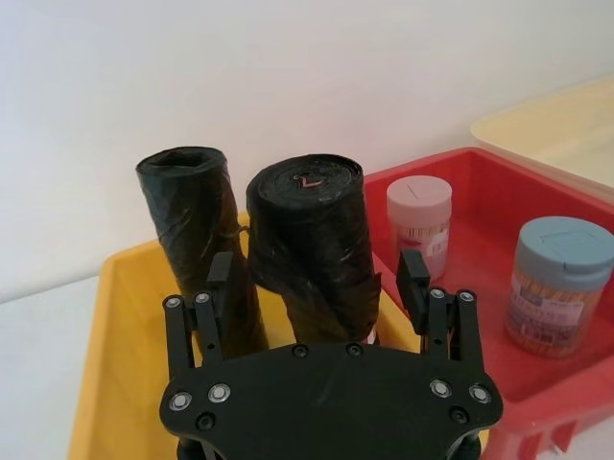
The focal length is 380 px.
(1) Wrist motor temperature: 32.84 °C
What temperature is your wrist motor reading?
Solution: My wrist motor is reading 32.84 °C.
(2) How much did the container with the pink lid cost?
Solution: I can't tell from the photo.
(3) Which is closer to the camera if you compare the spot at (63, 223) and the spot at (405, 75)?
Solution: The spot at (63, 223)
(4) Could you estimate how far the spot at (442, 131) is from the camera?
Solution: About 0.479 metres
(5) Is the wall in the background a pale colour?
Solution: Yes, it's pale.
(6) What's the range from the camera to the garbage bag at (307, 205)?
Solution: About 0.138 metres
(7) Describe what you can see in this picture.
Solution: A black gripper is in front of two black plastic rolls in a yellow bin, next to a red bin holding two small containers with pink and blue-grey lids, with a cream-coloured bin behind.
